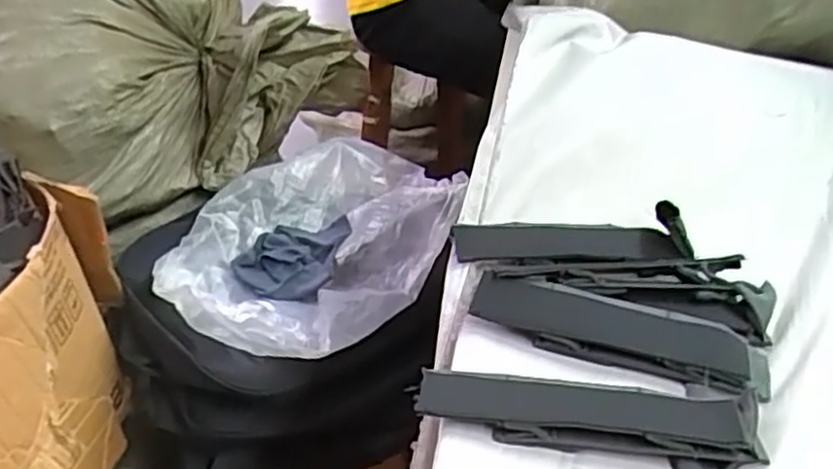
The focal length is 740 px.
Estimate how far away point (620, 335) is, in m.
0.490
